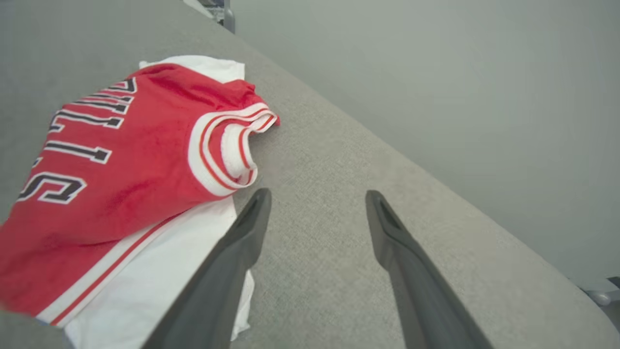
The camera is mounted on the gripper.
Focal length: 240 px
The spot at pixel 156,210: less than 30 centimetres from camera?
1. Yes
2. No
1. Yes

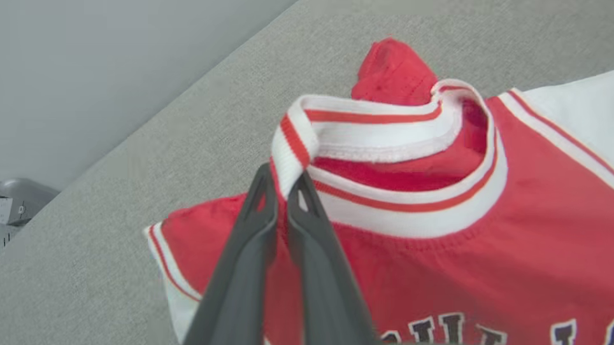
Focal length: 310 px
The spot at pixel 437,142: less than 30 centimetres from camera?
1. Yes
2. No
1. Yes

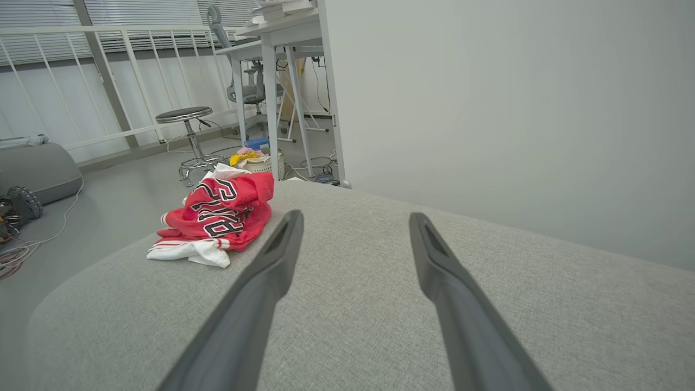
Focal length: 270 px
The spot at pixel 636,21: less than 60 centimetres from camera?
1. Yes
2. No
1. Yes

